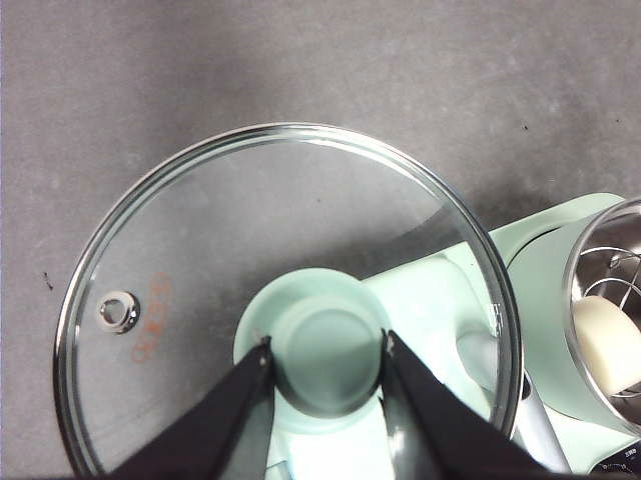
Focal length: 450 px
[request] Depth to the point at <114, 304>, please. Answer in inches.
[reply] 6.2
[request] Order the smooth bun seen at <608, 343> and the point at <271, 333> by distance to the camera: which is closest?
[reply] point at <271, 333>
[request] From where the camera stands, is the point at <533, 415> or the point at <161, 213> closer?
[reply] point at <533, 415>
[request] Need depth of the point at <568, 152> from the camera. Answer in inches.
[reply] 18.0
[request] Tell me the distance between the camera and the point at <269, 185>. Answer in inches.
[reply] 16.1
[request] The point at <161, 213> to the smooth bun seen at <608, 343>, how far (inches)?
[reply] 13.5
